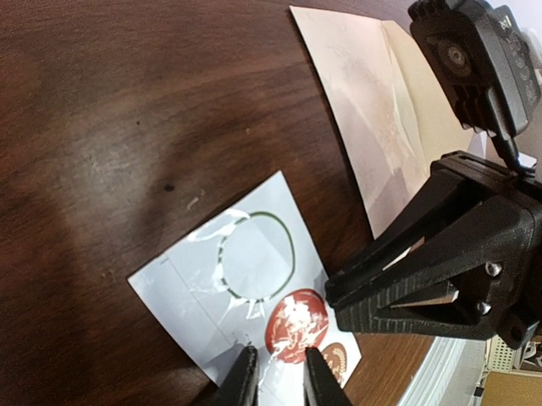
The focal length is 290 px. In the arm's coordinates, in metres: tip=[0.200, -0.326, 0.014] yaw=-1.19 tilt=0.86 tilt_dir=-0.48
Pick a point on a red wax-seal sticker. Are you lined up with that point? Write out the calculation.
Red wax-seal sticker: at (298, 321)
Going straight down, the gripper lands at: (265, 352)
Error right in the image ≈ 0.018 m
Error up in the image ≈ 0.009 m
Image right, in the arm's axes = (cos(yaw), sin(yaw)) = (cos(-1.19), sin(-1.19)) = (0.372, -0.928)
Image up, in the arm's axes = (-sin(yaw), cos(yaw)) = (0.928, 0.372)
Move = error right × image right + error up × image up = 0.018 × (0.372, -0.928) + 0.009 × (0.928, 0.372) = (0.015, -0.013) m
Goal = tip + move = (0.200, -0.326) + (0.015, -0.013) = (0.215, -0.339) m
Length of the move = √(0.015² + (-0.013)²) = 0.01985 m
Lined up (within 0.02 m)? 0.01985 < 0.02, so yes
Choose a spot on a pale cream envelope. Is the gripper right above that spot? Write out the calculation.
Pale cream envelope: at (398, 123)
Going straight down, the gripper lands at: (265, 352)
Error right in the image ≈ 0.112 m
Error up in the image ≈ 0.122 m
Image right, in the arm's axes = (cos(yaw), sin(yaw)) = (cos(-1.19), sin(-1.19)) = (0.372, -0.928)
Image up, in the arm's axes = (-sin(yaw), cos(yaw)) = (0.928, 0.372)
Move = error right × image right + error up × image up = 0.112 × (0.372, -0.928) + 0.122 × (0.928, 0.372) = (0.155, -0.059) m
Goal = tip + move = (0.200, -0.326) + (0.155, -0.059) = (0.355, -0.385) m
Length of the move = √(0.155² + (-0.059)²) = 0.166 m
Lined up (within 0.02 m)? 0.166 ≥ 0.02, so no
